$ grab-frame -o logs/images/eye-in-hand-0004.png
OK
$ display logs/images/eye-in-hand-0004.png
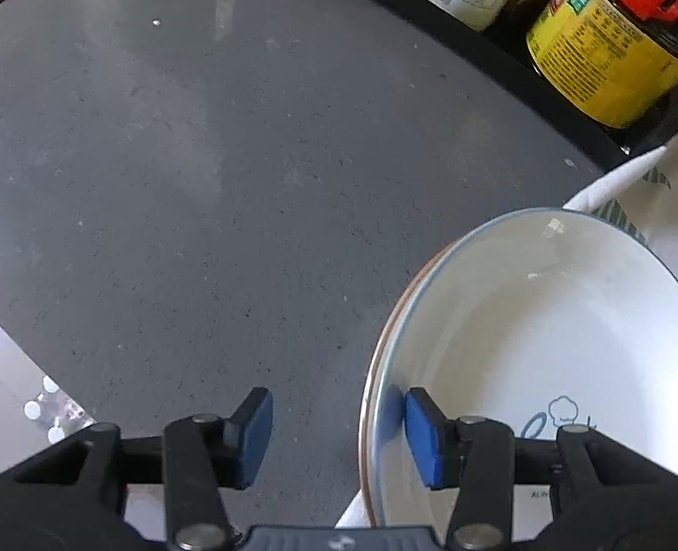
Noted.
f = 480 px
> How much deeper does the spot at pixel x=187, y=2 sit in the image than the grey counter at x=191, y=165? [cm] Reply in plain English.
Seen from the camera, the spot at pixel x=187, y=2 lies further off than the grey counter at x=191, y=165 by about 3.8 cm.
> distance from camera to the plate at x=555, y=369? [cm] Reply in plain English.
The depth of the plate at x=555, y=369 is 20.0 cm.
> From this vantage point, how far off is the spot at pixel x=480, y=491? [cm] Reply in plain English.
The scene depth at the spot at pixel x=480, y=491 is 7.1 cm.
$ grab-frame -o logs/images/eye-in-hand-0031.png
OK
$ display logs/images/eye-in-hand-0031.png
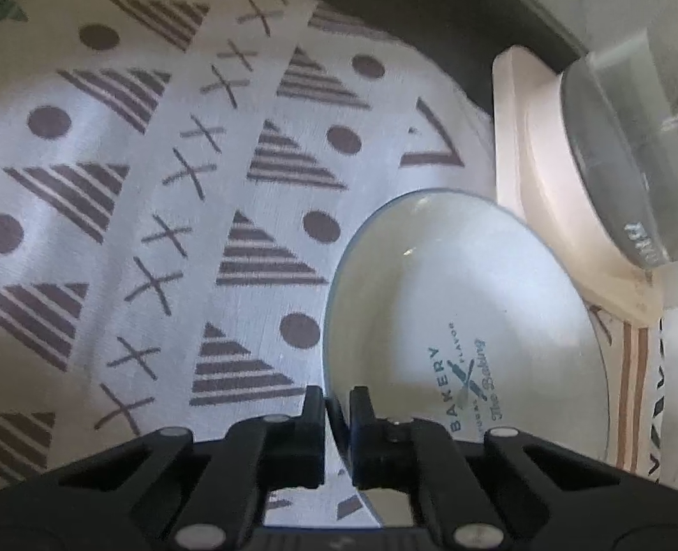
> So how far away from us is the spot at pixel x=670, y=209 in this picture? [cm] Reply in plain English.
Looking through the camera, the spot at pixel x=670, y=209 is about 20.5 cm away.
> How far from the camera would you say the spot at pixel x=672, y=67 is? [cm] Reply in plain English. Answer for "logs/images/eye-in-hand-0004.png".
The spot at pixel x=672, y=67 appears at a camera distance of 20.6 cm.
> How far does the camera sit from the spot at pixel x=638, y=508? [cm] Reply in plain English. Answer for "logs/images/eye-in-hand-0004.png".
From where the picture was taken, the spot at pixel x=638, y=508 is about 5.7 cm away.
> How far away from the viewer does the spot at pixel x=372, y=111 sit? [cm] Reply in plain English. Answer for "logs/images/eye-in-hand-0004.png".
Measured from the camera, the spot at pixel x=372, y=111 is 25.2 cm away.
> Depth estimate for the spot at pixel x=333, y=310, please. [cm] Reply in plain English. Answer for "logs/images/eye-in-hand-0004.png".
In camera coordinates, the spot at pixel x=333, y=310 has a depth of 20.7 cm.
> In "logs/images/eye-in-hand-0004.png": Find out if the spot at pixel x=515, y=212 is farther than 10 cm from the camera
Yes
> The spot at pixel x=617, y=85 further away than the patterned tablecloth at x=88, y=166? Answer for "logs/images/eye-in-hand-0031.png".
Yes
